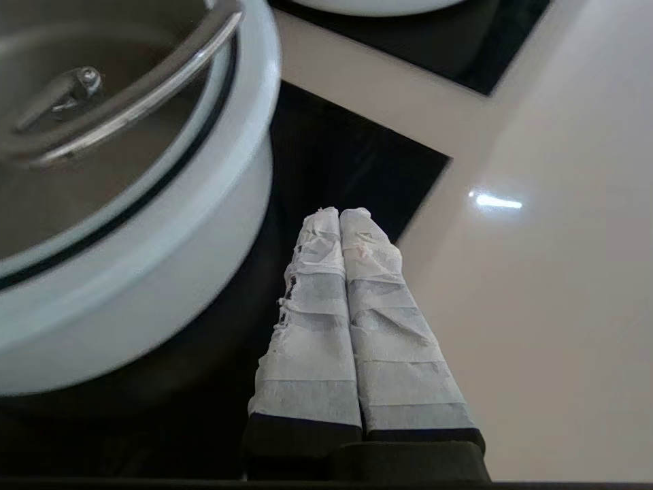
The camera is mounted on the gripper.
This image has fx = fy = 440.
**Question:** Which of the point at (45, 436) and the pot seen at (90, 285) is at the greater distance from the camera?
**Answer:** the point at (45, 436)

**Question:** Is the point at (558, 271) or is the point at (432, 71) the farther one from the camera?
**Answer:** the point at (432, 71)

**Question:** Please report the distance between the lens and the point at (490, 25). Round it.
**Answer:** 47 cm

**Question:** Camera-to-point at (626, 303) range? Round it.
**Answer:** 33 cm

